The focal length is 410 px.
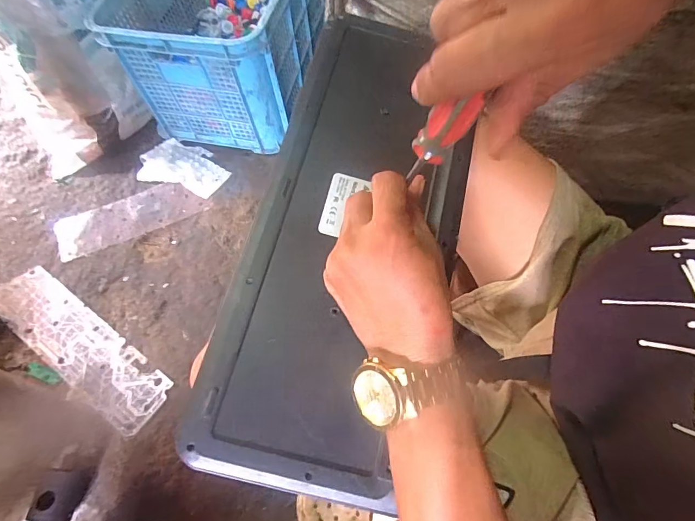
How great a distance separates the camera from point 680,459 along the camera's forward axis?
0.255m

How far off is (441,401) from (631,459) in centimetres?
15.5

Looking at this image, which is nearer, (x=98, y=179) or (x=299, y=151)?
(x=299, y=151)

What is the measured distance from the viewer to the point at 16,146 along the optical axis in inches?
39.13

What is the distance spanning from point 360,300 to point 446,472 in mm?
110

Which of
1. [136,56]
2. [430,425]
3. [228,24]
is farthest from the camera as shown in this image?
[228,24]

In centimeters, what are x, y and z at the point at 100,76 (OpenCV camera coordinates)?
(-52.8, -39.4, 87.1)

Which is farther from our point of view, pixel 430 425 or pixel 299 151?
pixel 299 151

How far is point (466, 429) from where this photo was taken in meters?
0.248

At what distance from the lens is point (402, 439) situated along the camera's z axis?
25.6 centimetres

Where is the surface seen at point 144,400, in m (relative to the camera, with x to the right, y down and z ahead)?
(-0.356, 0.245, 0.730)

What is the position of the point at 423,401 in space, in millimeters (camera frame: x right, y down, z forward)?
(45, 84, 244)

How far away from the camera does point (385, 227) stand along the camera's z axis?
239mm

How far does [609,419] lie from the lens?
0.307 m

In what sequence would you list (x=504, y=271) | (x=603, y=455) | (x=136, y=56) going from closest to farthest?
(x=603, y=455), (x=504, y=271), (x=136, y=56)

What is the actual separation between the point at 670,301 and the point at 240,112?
835mm

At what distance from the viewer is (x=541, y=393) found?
400 millimetres

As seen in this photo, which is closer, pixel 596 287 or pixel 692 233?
pixel 692 233

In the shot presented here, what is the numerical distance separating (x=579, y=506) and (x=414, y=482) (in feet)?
0.600

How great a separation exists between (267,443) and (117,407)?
57.4 cm

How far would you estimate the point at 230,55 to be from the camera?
743mm

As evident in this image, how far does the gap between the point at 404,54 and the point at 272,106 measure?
0.555 m

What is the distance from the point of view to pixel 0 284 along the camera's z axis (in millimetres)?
811
